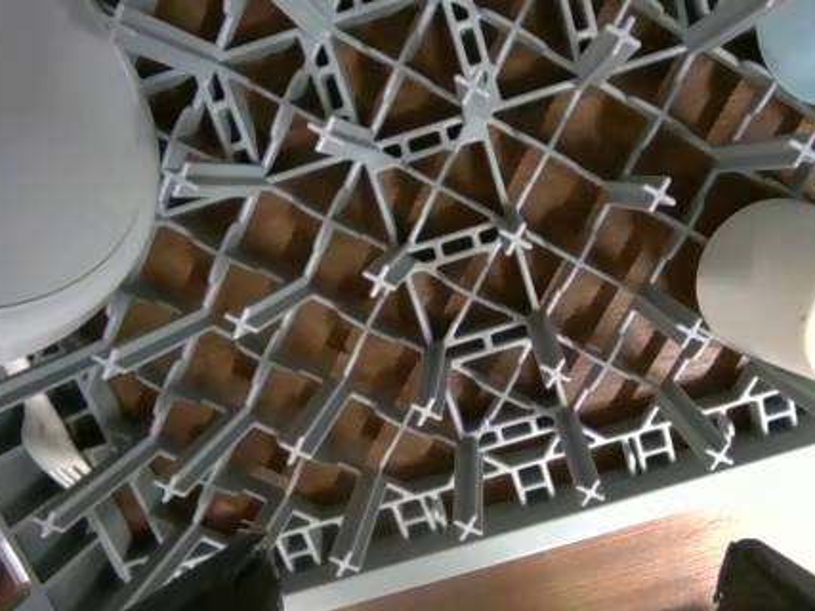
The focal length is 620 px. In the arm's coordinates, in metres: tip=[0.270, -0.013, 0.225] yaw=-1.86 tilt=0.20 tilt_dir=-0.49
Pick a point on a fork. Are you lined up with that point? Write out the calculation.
Fork: at (54, 451)
Where the gripper would land: (485, 309)
Gap right in the image ≈ -0.214 m
Gap up in the image ≈ -0.068 m
Image right, in the arm's axes = (cos(yaw), sin(yaw)) = (cos(-1.86), sin(-1.86)) = (-0.285, -0.958)
Image up, in the arm's axes = (-sin(yaw), cos(yaw)) = (0.958, -0.285)
Move = gap right × image right + gap up × image up = -0.214 × (-0.285, -0.958) + (-0.068) × (0.958, -0.285) = (-0.004, 0.224) m
Target = tip + move = (0.270, -0.013) + (-0.004, 0.224) = (0.266, 0.211) m
Length of the move = √((-0.004)² + 0.224²) = 0.224 m
Lined up (within 0.02 m)? 0.224 ≥ 0.02, so no
